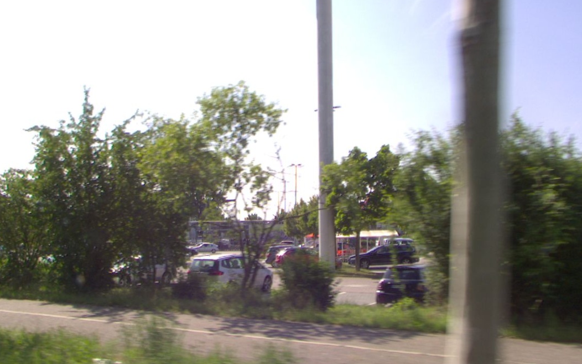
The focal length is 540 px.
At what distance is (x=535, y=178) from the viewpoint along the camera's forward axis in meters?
10.3

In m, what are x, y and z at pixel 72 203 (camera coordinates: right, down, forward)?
(-6.26, 0.58, 15.15)

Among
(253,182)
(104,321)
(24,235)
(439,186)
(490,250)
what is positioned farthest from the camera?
(24,235)

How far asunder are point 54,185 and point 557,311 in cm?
1277

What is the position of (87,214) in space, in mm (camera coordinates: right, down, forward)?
(-5628, 854, 14612)

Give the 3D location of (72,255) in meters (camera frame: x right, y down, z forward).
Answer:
(-6.40, 2.04, 15.35)

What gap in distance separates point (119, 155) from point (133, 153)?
4.65ft

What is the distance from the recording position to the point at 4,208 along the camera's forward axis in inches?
653

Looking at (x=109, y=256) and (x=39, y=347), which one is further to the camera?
(x=109, y=256)

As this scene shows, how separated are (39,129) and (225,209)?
5766 millimetres

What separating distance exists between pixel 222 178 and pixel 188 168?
1.11 m

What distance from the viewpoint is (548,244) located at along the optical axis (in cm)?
916

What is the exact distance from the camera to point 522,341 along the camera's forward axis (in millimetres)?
8218

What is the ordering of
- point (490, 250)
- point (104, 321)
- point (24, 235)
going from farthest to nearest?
point (24, 235)
point (104, 321)
point (490, 250)

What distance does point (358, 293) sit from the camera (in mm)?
22535

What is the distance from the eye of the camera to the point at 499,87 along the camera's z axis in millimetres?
3103

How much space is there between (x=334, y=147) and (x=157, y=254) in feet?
62.8

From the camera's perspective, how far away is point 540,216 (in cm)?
924

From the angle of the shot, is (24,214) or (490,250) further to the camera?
(24,214)

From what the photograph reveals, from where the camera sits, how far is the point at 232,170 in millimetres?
14588

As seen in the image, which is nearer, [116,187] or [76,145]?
[76,145]

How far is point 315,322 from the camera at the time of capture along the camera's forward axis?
393 inches

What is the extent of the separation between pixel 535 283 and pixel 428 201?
260 centimetres
